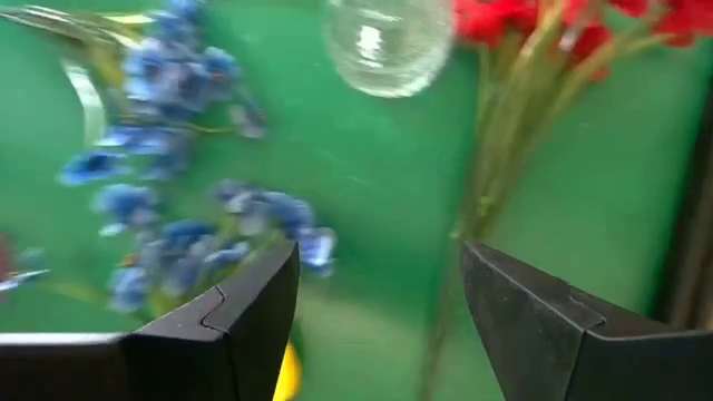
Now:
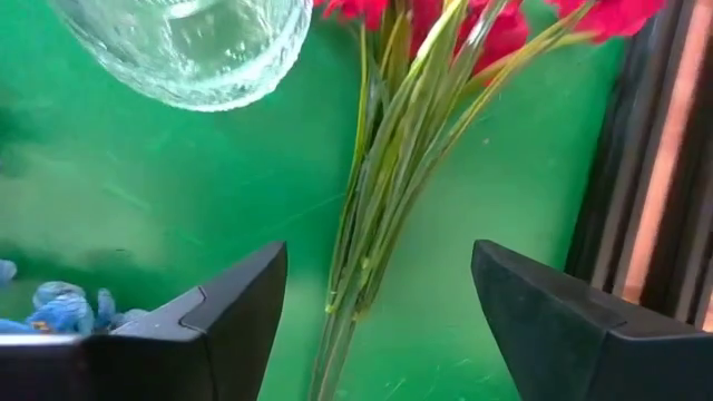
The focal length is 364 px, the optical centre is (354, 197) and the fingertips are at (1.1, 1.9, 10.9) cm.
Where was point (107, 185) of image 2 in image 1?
[315, 149]
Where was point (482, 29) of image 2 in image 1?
[572, 37]
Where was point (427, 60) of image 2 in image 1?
[531, 59]
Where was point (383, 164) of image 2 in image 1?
[497, 132]
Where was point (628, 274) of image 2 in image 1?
out of view
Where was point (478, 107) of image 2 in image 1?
[572, 90]
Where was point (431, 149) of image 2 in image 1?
[535, 123]
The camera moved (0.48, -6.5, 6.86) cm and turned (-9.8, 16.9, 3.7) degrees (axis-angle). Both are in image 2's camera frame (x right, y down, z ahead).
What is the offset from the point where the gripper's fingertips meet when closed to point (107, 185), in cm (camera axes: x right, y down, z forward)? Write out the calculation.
Match in image 1: (315, 149)
Lens distortion: small
With the camera's turn undone = (315, 149) rotated by (9.8, -16.9, -3.7) degrees = (189, 83)
Disparity in y = 83 - 185 = -102 px
Pixels from centre = 83 - 197 = -114 px
Depth = (focal length * move down - pixels from centre * move ahead) / disparity = (364 * (-6.5) - (-114) * 6.86) / (-102) = (-2366 - (-782.04)) / (-102) = -1583.96 / (-102) = 15.5 cm
Right of the camera = (x - centre x) * depth / focal length = (107 - 354) * 15.5 / 364 = -10.5 cm
Down from the camera = (y - centre y) * depth / focal length = (185 - 197) * 15.5 / 364 = -0.5 cm
From the fingertips = (right, down, depth) - fingertips = (-10.5, -0.5, 15.5) - (1.1, 1.9, 10.9) = (-11.6, -2.4, 4.6) cm
Between the fingers? no
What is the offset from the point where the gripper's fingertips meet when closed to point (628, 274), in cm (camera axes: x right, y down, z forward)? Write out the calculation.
Match in image 1: out of view, so can't triangulate
Estimated depth: about 18.7 cm
Right of the camera: about 14.4 cm
Down from the camera: about 4.0 cm
From the fingertips = (right, down, depth) - fingertips = (14.4, 4.0, 18.7) - (1.1, 1.9, 10.9) = (13.3, 2.1, 7.8) cm
Between the fingers? no
